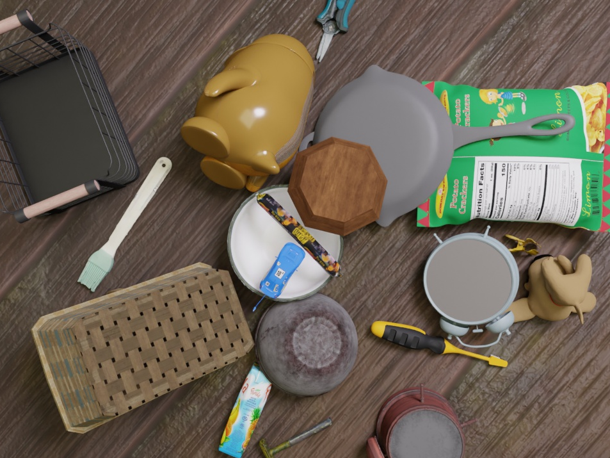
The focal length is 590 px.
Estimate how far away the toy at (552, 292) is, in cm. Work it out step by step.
Opposite edges: (508, 307), (594, 306)
True size across the view ≈ 11.4 cm
Size in pixels = sqrt((594 - 508)^2 + (307 - 306)^2) = 86 px
Distance from the camera = focal length * true size / size in pixels = 590 * 11.4 / 86 = 78.2 cm
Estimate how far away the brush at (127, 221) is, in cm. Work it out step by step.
Opposite edges: (171, 161), (84, 286)
True size across the view ≈ 21.7 cm
Size in pixels = sqrt((171 - 84)^2 + (286 - 161)^2) = 152 px
Distance from the camera = focal length * true size / size in pixels = 590 * 21.7 / 152 = 84.2 cm
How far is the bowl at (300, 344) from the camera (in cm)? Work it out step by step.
Opposite edges: (255, 344), (358, 344)
True size across the view ≈ 13.7 cm
Size in pixels = 358 - 255 = 103 px
Distance from the camera = focal length * true size / size in pixels = 590 * 13.7 / 103 = 78.5 cm
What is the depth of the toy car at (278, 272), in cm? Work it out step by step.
Opposite edges: (298, 245), (253, 312)
True size across the view ≈ 10.1 cm
Size in pixels = sqrt((298 - 253)^2 + (312 - 245)^2) = 81 px
Distance from the camera = focal length * true size / size in pixels = 590 * 10.1 / 81 = 73.6 cm
